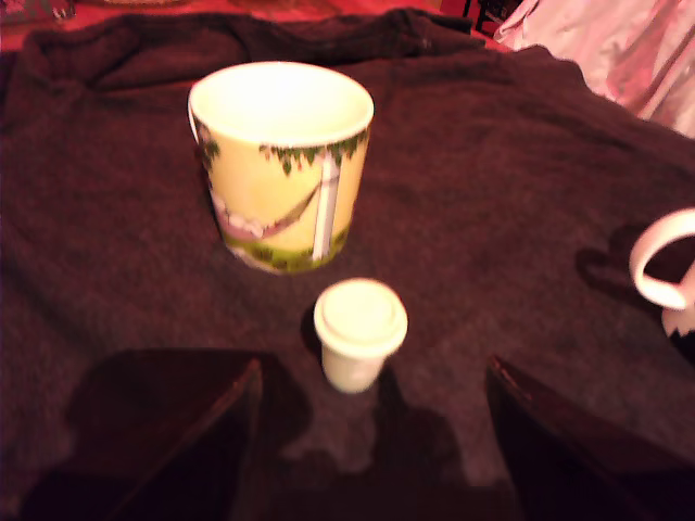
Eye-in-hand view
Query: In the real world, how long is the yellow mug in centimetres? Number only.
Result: 10.6
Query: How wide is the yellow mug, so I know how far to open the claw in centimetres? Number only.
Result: 7.4
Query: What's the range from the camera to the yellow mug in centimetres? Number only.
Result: 26.6
